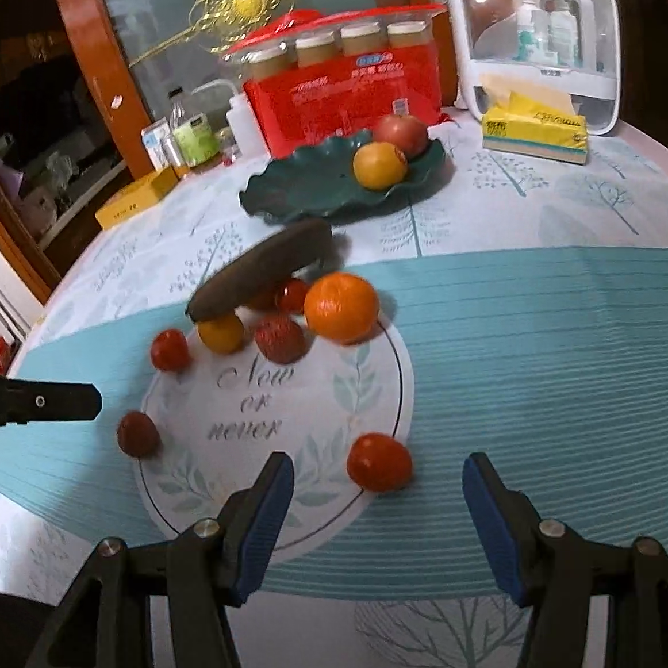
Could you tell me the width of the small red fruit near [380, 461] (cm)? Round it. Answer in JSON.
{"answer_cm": 3}
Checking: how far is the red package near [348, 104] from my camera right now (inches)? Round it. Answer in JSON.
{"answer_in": 16}
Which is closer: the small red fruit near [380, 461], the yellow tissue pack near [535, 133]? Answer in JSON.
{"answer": "small red fruit"}
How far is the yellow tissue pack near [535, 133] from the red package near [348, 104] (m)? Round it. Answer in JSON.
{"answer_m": 0.27}
